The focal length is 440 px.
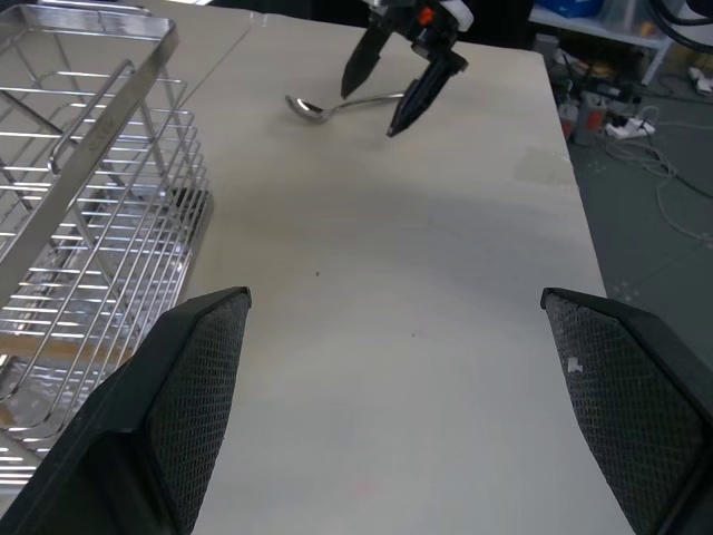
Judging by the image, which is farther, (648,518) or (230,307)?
(230,307)

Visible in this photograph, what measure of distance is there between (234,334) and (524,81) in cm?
54.8

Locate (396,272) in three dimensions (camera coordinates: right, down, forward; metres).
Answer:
(0.028, 0.002, 0.304)

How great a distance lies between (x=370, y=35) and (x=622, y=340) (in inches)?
14.29

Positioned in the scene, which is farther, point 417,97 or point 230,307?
point 417,97

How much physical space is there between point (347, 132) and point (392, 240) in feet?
0.48

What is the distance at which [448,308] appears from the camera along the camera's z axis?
0.29 m

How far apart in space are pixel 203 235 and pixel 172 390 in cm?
26.4

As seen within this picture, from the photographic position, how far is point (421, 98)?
34.7 cm

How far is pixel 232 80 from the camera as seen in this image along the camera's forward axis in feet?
1.52

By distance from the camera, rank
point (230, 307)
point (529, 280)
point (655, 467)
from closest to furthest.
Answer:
1. point (655, 467)
2. point (230, 307)
3. point (529, 280)

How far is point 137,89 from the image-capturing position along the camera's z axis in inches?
7.68

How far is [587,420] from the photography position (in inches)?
3.29

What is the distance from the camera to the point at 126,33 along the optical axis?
232 mm

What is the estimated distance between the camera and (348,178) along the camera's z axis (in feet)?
1.21

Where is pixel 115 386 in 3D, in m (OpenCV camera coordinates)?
(-0.035, 0.017, 0.063)

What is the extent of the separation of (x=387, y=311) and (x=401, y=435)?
7.9 centimetres

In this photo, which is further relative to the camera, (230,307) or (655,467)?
(230,307)

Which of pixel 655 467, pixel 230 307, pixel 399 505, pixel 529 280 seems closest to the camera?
pixel 655 467

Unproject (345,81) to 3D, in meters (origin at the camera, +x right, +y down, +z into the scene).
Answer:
(-0.009, -0.169, 0.392)

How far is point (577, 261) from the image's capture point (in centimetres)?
32.8

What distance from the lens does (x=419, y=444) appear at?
0.741ft

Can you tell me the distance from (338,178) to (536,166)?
19.0cm
